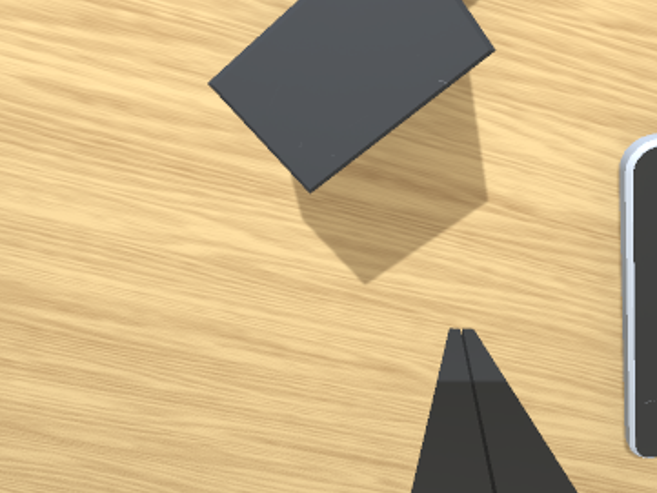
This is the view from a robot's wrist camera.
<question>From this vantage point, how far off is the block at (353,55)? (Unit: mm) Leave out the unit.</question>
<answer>114</answer>
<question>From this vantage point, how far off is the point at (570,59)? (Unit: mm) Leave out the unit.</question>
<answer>159</answer>
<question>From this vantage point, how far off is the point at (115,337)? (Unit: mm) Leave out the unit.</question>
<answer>232</answer>
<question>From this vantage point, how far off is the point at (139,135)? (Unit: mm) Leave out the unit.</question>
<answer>188</answer>
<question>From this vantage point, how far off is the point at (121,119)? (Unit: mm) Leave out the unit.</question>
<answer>185</answer>
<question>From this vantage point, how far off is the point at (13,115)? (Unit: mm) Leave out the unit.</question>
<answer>189</answer>
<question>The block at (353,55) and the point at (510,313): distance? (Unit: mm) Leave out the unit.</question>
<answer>136</answer>
